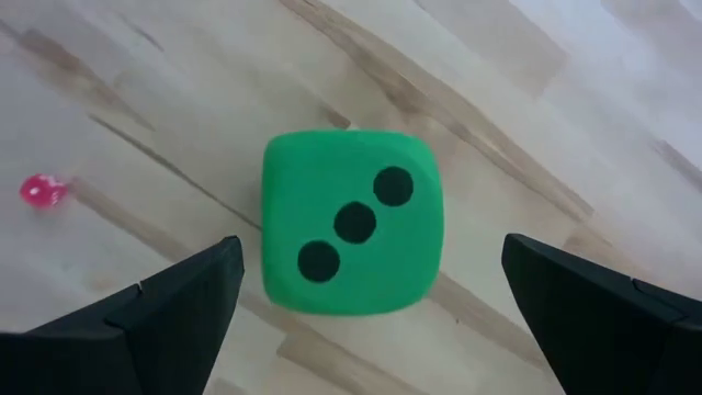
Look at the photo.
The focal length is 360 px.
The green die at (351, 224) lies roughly 3.9 cm from the fingertips.
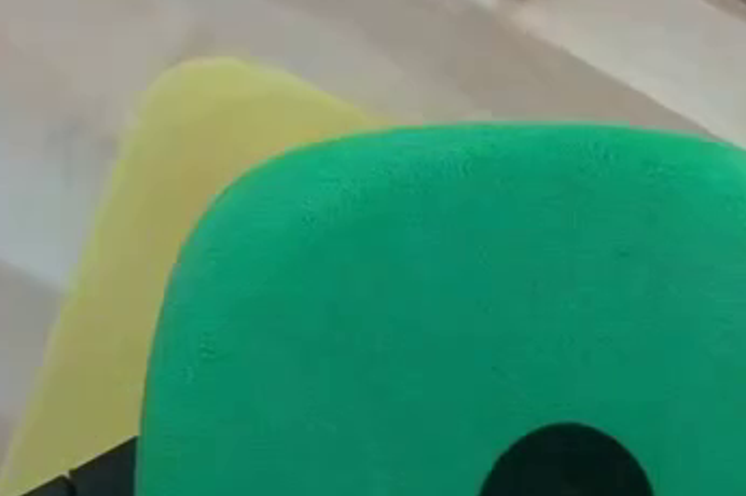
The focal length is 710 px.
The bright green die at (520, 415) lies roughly 4.7 cm from the fingertips.
